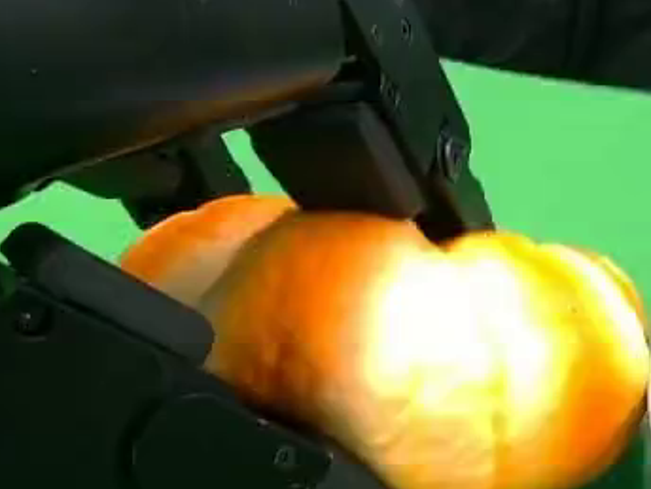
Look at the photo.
How far is the bread at (453,361) from me, looking through this camera? Report lengths in inches. (Use "not visible" if it's out of view.)
4.3 inches
Would you say the spot at (642,107) or the spot at (530,417) is farther from the camera?
the spot at (642,107)
